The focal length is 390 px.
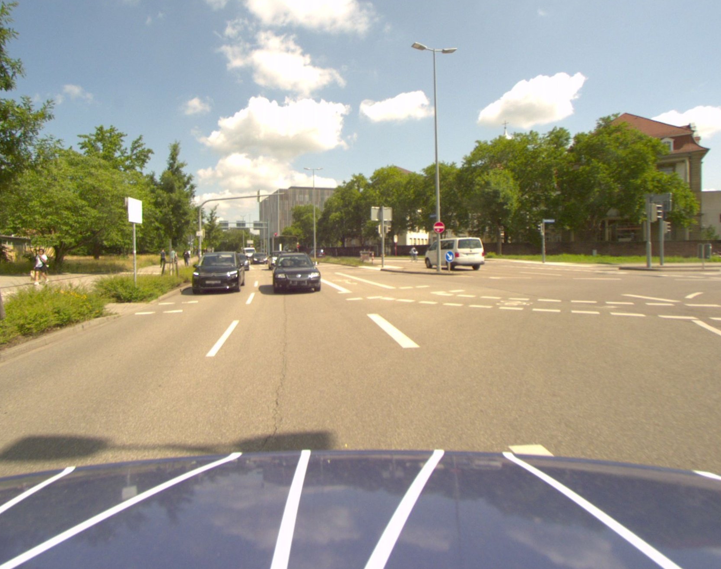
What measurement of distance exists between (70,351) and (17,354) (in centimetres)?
77

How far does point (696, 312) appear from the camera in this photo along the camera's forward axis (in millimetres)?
10226

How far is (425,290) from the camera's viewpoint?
15.4 metres

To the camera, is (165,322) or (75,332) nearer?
(75,332)

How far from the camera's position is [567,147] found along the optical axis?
59853mm

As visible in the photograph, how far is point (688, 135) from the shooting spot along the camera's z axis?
64053 millimetres

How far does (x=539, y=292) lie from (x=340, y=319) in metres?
7.92

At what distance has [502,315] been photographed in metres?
9.80

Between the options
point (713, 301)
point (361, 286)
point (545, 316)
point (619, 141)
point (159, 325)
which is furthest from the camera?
point (619, 141)

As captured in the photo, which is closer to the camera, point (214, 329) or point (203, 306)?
point (214, 329)

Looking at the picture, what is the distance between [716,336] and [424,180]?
6400 centimetres

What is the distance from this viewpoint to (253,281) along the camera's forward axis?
21.5 meters

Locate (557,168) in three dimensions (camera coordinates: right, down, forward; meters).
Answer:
(26.83, -16.43, 58.45)

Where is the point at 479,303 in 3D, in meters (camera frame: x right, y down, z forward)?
(3.26, 0.51, 11.91)

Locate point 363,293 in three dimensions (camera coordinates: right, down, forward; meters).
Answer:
(-0.01, 0.29, 15.17)

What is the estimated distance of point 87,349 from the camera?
21.5 feet

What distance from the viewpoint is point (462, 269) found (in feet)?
76.7

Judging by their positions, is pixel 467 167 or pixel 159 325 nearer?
pixel 159 325

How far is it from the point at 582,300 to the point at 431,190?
60.2m

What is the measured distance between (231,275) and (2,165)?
357 inches

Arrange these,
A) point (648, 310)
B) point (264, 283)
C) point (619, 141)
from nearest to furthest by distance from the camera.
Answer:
point (648, 310)
point (264, 283)
point (619, 141)

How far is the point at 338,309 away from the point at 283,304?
1.96 meters

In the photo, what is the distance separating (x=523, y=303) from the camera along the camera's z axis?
461 inches
